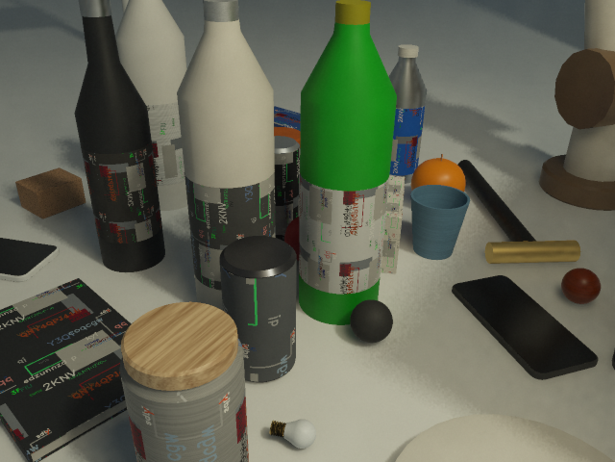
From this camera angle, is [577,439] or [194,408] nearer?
[194,408]

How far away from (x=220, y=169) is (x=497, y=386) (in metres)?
0.32

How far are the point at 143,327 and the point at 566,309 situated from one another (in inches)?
18.37

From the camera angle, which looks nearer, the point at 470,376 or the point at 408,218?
the point at 470,376

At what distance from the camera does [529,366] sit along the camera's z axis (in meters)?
0.53

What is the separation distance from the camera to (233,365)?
37.1 cm

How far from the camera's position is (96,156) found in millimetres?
605

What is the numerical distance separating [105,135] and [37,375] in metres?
0.25

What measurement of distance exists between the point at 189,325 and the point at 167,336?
0.02 metres

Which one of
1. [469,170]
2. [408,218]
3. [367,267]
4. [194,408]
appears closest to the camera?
[194,408]

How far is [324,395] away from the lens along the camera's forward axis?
0.51m

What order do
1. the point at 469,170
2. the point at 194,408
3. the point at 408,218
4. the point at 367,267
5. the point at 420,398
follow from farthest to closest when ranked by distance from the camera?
the point at 469,170 → the point at 408,218 → the point at 367,267 → the point at 420,398 → the point at 194,408

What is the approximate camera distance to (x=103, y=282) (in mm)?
657

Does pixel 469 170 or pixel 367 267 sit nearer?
pixel 367 267

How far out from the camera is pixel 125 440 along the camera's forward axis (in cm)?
46.1

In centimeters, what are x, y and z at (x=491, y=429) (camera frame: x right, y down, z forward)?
(14.9, 16.0, 45.8)

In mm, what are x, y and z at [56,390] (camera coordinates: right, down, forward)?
(-218, 138, 491)

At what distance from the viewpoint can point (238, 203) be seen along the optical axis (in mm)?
530

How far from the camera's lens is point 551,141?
1.09m

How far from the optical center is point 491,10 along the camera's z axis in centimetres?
263.1

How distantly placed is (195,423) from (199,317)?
6.9cm

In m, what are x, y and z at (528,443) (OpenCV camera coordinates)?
(0.176, 0.168, 0.450)
